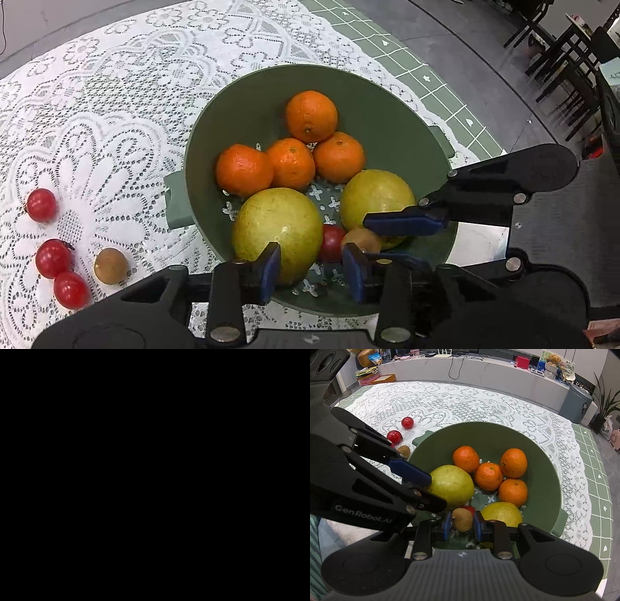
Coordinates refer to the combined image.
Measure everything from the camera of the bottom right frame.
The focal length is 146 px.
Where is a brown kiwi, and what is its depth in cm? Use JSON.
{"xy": [462, 520], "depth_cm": 14.4}
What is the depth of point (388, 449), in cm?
13.1
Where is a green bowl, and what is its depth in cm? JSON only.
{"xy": [539, 449], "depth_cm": 19.1}
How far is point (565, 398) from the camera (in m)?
0.970
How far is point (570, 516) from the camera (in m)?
0.217
